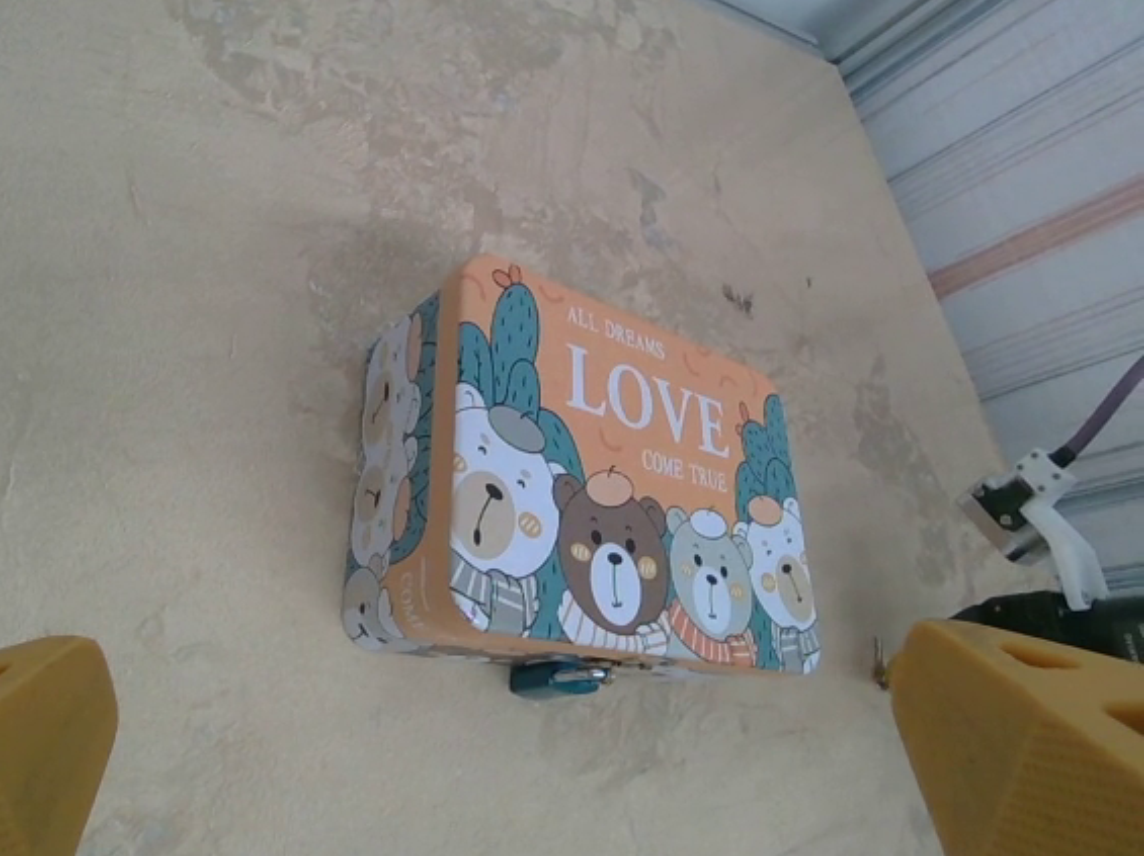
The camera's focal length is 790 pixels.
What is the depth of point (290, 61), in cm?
35.6
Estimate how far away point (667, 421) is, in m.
0.302
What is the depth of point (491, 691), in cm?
29.9
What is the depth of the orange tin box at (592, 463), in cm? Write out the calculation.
True span ≈ 12.8 cm
Opposite edges: (579, 656), (604, 306)
Apparent span = √((604 − 579)² + (656 − 306)²) = 351 px
Depth = focal length × true span / apparent span = 790 × 12.8 / 351 = 28.8 cm
